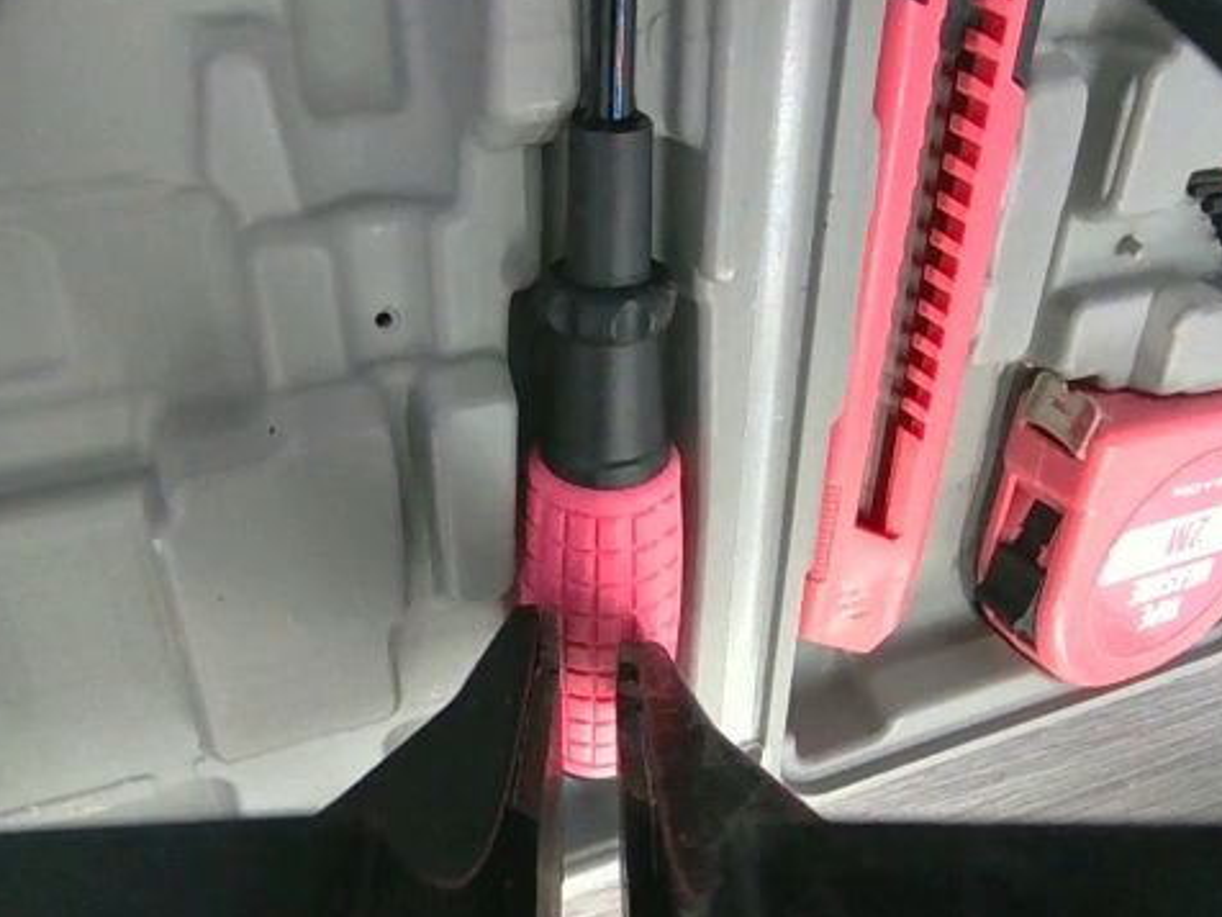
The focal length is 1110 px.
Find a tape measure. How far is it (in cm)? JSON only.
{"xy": [1148, 481], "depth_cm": 17.9}
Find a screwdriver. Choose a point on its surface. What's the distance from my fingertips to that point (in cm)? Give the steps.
Where the fingertips would meet: at (592, 658), depth ≈ 14.9 cm
Screwdriver: at (604, 473), depth ≈ 13.5 cm
Ahead = object depth - fingertip depth = 13.5 - 14.9 = -1.4 cm
Right of the fingertips ≈ 0.2 cm
Down from the fingertips ≈ -2.4 cm
Total distance = sqrt(ahead^2 + right^2 + down^2) = sqrt((-1.4)^2 + 0.2^2 + (-2.4)^2) = 2.8 cm
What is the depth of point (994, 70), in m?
0.136
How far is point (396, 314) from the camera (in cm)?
12.7
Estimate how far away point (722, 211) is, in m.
0.126
